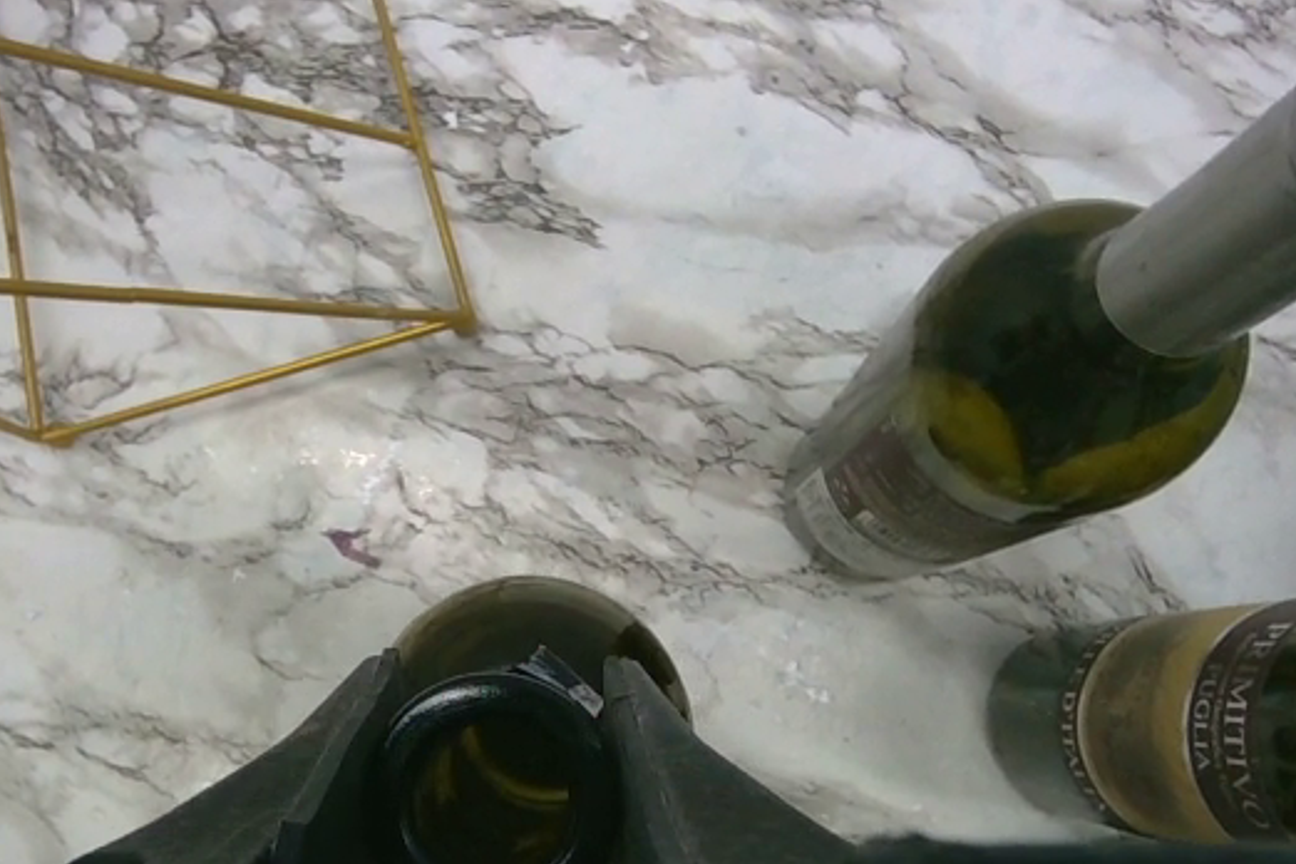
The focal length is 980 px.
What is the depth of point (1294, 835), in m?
0.221
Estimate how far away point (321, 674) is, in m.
0.411
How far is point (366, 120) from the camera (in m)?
0.441
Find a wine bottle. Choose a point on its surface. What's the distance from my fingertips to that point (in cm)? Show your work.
Where the fingertips would meet: at (510, 681), depth ≈ 14.9 cm
Wine bottle: at (1056, 373), depth ≈ 20.3 cm
Ahead = object depth - fingertip depth = 20.3 - 14.9 = 5.4 cm
Right of the fingertips ≈ 11.2 cm
Down from the fingertips ≈ -5.7 cm
Straight-line distance = √(ahead² + right² + down²) = √(5.4² + 11.2² + (-5.7)²) = 13.7 cm
